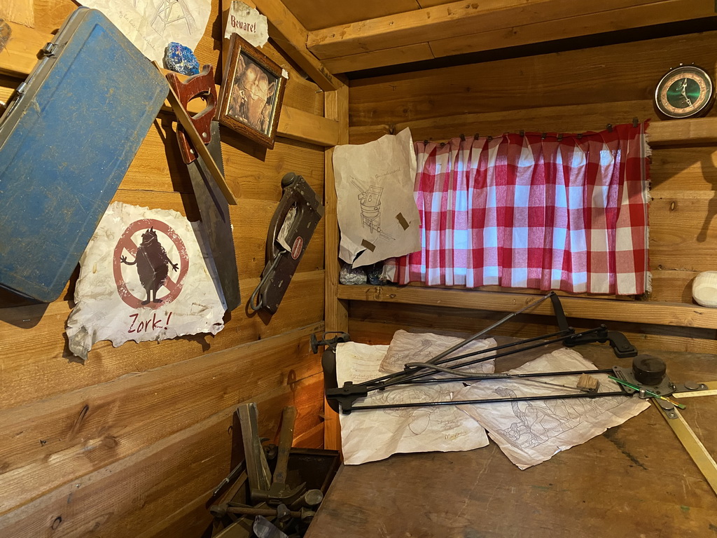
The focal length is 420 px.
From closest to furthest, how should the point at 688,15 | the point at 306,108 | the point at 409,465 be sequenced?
1. the point at 409,465
2. the point at 688,15
3. the point at 306,108

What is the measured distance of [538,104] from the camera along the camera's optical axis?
169 cm

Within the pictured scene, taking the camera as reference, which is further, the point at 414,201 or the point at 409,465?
the point at 414,201

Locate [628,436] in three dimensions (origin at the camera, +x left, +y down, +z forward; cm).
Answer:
(-65, 40, 101)

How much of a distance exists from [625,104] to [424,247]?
0.91 metres

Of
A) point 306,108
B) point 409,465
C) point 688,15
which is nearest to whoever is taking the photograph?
point 409,465

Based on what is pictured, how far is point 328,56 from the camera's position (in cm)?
172

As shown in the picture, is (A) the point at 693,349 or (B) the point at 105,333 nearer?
(B) the point at 105,333

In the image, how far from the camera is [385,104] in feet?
6.38

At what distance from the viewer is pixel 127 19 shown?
3.45ft

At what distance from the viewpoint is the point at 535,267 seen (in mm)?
1627

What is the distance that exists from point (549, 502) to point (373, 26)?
156 centimetres

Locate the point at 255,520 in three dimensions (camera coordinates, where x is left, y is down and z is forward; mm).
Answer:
(288, 706, 1180)

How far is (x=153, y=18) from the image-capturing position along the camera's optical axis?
1.11 m

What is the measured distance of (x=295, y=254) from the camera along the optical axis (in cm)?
169

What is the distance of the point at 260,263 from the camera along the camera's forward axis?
1.57m

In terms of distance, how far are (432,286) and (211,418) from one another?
101 cm

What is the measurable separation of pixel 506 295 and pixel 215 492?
127cm

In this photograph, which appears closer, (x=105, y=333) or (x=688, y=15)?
(x=105, y=333)

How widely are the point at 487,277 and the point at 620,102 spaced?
0.81 meters

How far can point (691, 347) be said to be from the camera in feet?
5.02

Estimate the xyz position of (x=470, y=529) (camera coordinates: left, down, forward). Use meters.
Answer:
(-0.21, 0.48, 0.78)

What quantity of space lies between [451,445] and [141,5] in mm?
1350
